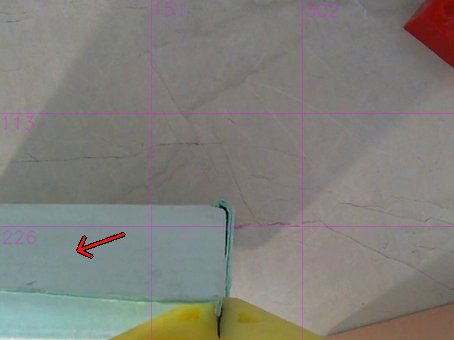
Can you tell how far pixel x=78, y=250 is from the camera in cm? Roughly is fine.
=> 10 centimeters
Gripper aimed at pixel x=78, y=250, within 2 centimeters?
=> nope
